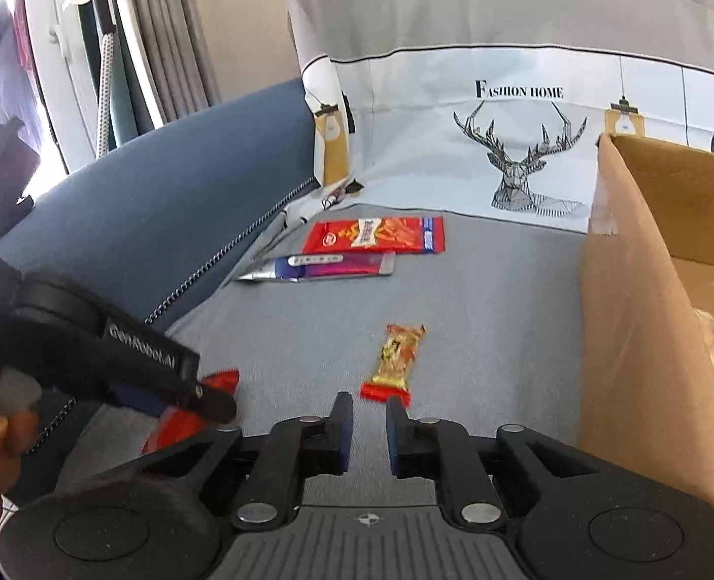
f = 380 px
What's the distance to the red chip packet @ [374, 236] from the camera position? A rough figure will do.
About 38 centimetres.
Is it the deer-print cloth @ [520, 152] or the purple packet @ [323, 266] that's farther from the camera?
The deer-print cloth.
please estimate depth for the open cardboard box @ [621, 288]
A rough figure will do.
About 15 centimetres.
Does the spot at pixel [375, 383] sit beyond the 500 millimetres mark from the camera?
No.
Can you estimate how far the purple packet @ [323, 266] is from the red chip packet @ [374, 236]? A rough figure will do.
About 6 centimetres.
